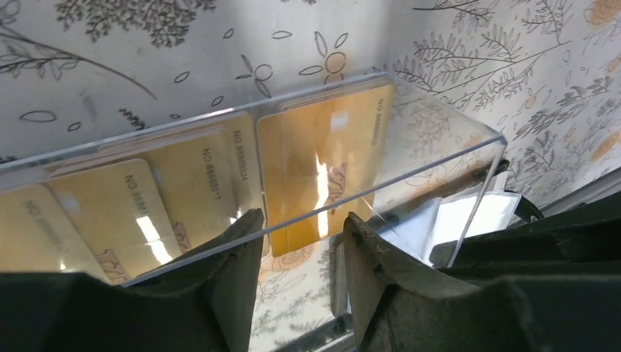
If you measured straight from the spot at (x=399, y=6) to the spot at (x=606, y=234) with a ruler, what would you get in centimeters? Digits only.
11.7
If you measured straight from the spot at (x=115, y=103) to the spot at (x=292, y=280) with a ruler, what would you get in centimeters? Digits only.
15.7
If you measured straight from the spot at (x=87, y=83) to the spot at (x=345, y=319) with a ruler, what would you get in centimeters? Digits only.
28.0
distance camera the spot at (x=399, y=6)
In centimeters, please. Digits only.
13.8
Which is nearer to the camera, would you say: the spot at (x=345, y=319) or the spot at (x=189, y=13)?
spot at (x=189, y=13)
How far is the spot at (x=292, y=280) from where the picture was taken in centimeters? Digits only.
22.5
